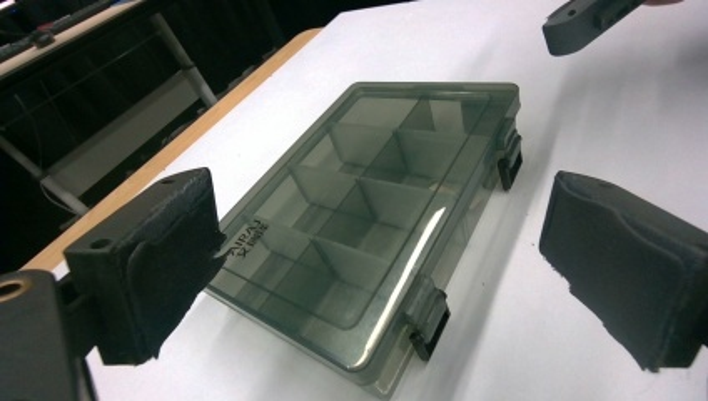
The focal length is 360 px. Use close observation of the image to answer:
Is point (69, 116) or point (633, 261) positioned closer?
point (633, 261)

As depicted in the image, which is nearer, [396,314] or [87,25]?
[396,314]

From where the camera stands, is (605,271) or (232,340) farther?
(232,340)

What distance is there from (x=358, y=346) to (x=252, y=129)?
12.75 inches

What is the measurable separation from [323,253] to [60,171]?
1.668 m

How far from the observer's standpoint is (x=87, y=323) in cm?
6.3

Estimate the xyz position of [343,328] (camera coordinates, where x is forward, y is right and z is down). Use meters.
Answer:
(0.149, -0.004, 0.053)

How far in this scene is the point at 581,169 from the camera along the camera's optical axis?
226mm

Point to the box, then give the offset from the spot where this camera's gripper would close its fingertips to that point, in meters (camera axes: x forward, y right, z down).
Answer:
[368, 208], offset (0.122, -0.001, 0.003)

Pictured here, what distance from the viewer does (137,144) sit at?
1.657 meters

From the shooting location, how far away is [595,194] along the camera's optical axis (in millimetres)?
77

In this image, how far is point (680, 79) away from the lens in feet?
0.838

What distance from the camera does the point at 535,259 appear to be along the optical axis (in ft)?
0.635

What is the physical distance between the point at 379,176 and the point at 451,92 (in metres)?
0.077

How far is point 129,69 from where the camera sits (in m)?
1.649

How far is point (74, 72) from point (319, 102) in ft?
5.375

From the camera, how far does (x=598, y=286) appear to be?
7.6 centimetres

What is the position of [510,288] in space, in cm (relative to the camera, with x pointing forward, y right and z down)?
(18.7, 8.1, 4.5)
